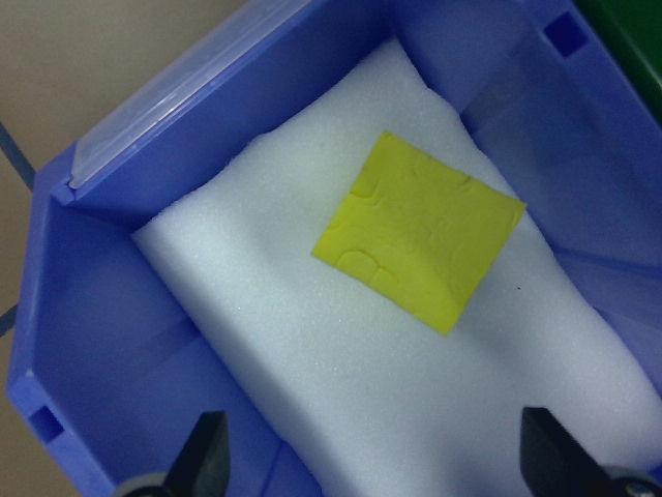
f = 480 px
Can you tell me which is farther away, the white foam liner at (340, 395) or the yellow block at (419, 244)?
the white foam liner

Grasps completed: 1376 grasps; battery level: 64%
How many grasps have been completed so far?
1376 grasps have been completed.

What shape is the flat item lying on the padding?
Roughly square

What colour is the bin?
The bin is blue.

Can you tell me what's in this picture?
A plastic bin lined with a soft sheet holds a thin, flat piece of material, with two dark gripper tips at the bottom edge.

